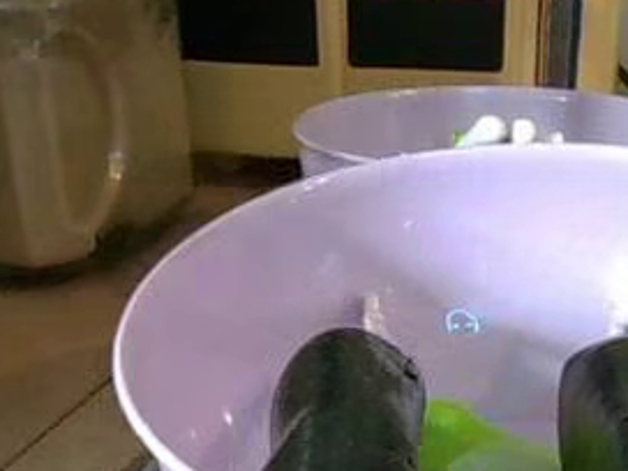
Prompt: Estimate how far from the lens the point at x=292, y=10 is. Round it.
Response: Roughly 44 centimeters.

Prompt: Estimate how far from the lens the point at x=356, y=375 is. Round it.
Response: Roughly 9 centimeters.

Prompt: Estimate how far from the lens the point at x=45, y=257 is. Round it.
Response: Roughly 36 centimeters.

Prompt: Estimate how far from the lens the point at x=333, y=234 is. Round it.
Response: Roughly 23 centimeters.

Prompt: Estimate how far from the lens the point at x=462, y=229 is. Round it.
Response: Roughly 23 centimeters.

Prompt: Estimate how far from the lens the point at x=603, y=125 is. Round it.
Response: Roughly 36 centimeters.

